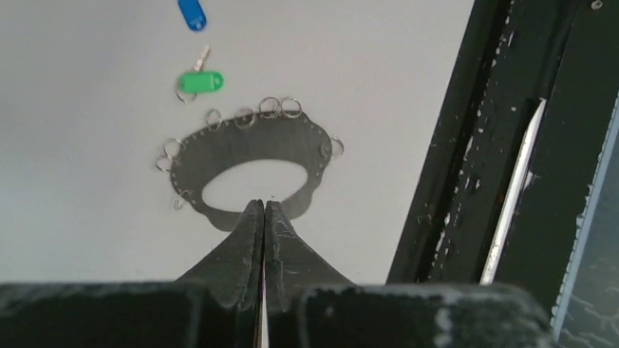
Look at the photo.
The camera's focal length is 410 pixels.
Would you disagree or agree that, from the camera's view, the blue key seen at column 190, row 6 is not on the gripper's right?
Agree
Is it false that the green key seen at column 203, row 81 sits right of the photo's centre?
Yes
